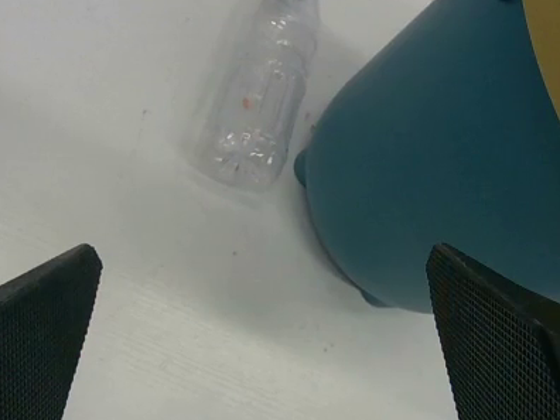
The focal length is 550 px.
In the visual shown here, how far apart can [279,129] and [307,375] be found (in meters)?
0.182

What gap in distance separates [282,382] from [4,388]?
0.308m

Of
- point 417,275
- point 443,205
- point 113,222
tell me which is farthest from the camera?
point 113,222

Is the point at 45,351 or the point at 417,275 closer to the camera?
the point at 45,351

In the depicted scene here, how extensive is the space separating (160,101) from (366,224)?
0.182 meters

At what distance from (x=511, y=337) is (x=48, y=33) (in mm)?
392

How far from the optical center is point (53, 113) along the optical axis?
37.8 centimetres

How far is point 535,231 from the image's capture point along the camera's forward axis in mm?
249

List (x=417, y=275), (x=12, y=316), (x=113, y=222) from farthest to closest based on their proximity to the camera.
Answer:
(x=113, y=222), (x=417, y=275), (x=12, y=316)

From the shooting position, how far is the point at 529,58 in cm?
22.4

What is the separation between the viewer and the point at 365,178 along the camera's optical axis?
1.121 feet

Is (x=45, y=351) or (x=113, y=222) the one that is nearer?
(x=45, y=351)

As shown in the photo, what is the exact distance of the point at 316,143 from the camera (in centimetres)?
40.7

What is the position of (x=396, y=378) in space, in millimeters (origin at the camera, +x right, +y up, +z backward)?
(94, -135, -445)

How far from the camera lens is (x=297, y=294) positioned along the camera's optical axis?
425mm

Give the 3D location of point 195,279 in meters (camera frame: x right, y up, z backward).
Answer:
(-0.059, -0.049, -0.393)

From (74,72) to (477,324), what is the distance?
363mm

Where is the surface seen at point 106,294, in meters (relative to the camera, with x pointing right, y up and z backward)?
(-0.114, -0.055, -0.364)

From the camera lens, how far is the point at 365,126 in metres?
0.337

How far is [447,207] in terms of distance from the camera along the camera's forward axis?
0.941 feet

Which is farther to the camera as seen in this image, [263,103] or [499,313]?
[263,103]

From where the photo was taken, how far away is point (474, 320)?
103 millimetres

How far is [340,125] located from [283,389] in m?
0.193
